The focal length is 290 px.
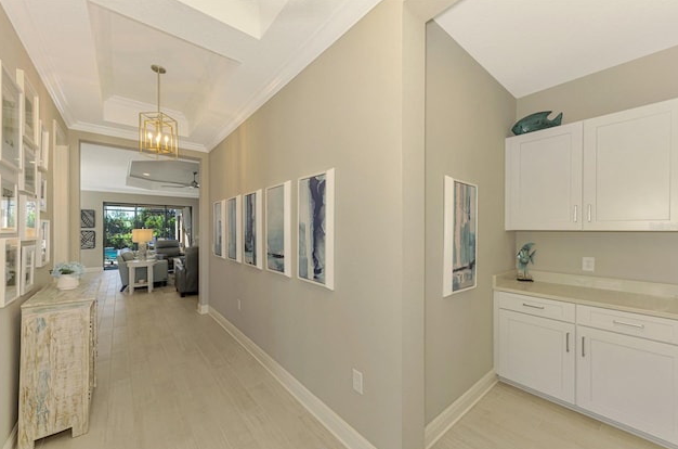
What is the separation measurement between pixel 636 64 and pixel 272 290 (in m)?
3.57

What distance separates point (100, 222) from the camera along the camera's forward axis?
992 centimetres

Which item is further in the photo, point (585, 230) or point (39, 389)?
point (585, 230)

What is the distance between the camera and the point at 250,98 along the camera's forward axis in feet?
9.80

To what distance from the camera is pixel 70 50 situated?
2.19m

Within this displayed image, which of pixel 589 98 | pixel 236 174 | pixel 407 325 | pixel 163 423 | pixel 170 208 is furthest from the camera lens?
pixel 170 208

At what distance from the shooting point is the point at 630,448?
1.82 metres

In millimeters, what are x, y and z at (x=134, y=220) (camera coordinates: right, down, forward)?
(-7677, -143, 10997)

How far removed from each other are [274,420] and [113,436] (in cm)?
106

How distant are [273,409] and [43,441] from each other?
1.47m

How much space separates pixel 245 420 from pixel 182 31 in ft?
9.10

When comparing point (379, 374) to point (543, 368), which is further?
point (543, 368)

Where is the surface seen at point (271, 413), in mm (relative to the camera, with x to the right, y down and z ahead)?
(-508, 1419, 2180)

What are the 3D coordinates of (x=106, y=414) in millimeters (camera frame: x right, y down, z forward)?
(-1736, 1421, 2179)

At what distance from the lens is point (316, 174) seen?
2124 millimetres

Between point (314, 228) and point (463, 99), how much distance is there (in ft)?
4.88

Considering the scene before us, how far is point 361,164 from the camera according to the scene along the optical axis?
179cm

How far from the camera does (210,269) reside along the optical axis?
4.58 meters

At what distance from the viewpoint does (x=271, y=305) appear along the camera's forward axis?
282 centimetres

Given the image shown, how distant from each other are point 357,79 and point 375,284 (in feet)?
4.12

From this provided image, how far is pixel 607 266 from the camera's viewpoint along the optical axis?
2419mm

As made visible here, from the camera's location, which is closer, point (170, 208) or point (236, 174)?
point (236, 174)

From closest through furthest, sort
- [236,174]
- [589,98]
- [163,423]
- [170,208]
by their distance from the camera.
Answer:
[163,423] < [589,98] < [236,174] < [170,208]
